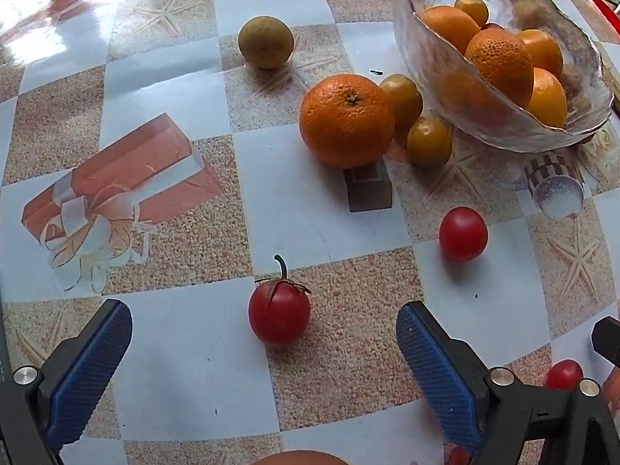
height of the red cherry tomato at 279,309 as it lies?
about 0.02 m
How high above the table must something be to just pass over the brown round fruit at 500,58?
about 0.06 m
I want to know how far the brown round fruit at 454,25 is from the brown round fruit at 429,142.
about 0.06 m
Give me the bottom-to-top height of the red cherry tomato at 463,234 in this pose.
about 0.02 m
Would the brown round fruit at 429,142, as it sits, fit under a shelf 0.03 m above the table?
yep
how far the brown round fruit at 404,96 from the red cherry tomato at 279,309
about 0.10 m
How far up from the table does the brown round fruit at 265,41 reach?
about 0.02 m
